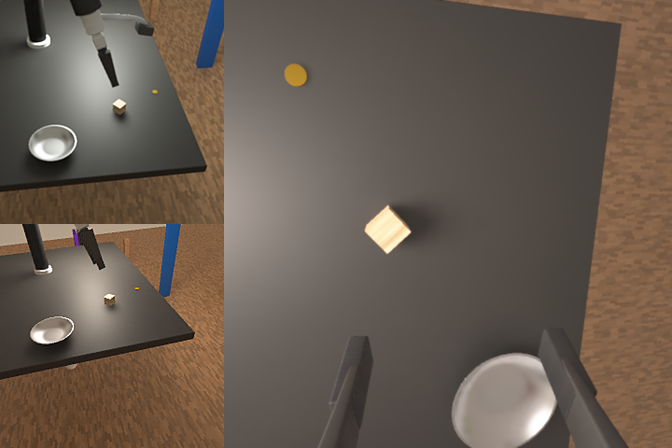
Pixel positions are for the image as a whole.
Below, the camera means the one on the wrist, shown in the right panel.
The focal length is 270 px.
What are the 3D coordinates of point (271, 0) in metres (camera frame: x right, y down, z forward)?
(-0.149, -0.188, 0.221)

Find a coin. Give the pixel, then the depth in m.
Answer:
(296, 75), 0.233 m

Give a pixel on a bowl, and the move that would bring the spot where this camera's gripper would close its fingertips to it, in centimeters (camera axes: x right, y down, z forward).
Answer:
[503,402], offset (6.6, 16.6, 21.3)

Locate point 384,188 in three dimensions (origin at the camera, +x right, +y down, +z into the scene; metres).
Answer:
(-0.064, -0.036, 0.271)

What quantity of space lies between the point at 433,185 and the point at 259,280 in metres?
0.20

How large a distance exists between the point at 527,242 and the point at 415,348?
0.18 m

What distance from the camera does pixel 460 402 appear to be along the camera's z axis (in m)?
0.32

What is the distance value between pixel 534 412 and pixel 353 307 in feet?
0.88

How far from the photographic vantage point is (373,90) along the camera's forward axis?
0.25 metres

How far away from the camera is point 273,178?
0.24 m

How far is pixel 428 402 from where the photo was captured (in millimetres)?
329

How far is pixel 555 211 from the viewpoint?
0.32 m

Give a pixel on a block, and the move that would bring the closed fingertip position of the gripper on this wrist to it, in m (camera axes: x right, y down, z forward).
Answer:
(387, 229), offset (-0.060, -0.056, 0.112)

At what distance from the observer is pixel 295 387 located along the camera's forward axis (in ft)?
0.94

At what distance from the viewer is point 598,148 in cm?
31.8

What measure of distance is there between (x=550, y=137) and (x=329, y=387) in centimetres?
36.7

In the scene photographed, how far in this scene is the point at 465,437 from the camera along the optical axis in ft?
1.06
